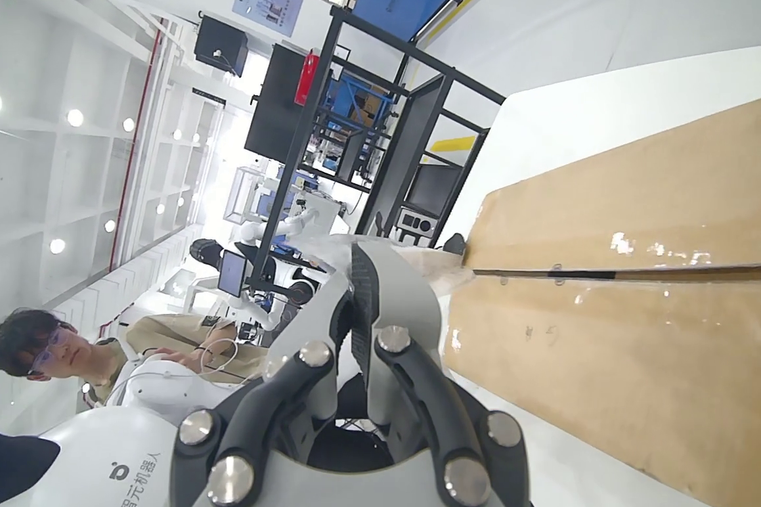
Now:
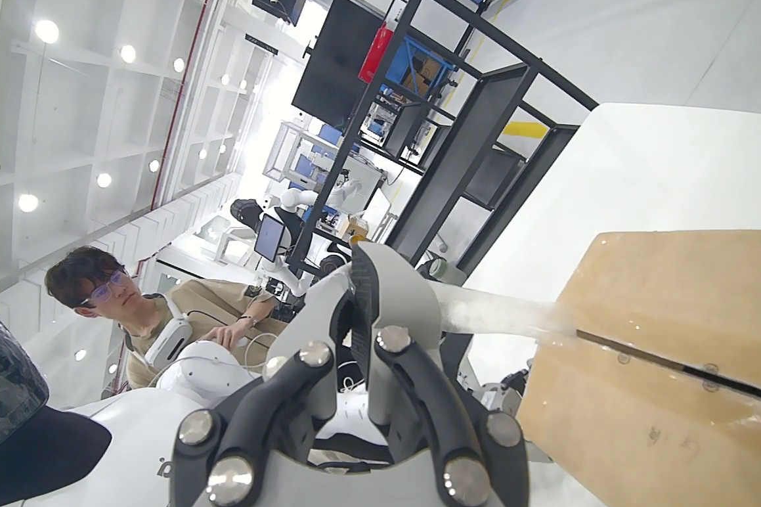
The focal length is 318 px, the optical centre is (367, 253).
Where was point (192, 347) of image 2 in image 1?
[141, 367]
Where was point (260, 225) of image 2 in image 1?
[221, 262]
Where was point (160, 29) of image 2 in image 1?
[107, 92]
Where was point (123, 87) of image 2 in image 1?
[71, 151]
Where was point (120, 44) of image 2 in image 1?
[66, 110]
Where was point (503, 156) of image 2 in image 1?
[447, 170]
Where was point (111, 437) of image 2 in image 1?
[59, 449]
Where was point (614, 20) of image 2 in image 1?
[525, 37]
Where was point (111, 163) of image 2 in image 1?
[64, 228]
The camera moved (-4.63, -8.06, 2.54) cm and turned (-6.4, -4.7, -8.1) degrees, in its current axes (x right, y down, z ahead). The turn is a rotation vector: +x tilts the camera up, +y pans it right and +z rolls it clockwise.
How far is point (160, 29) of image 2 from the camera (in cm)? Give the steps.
Same point in image 1: (107, 92)
Lens distortion: too large to triangulate
Depth ≈ 378.7 cm
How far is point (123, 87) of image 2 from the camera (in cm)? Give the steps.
Same point in image 1: (71, 151)
Lens distortion: too large to triangulate
Depth ≈ 367.8 cm
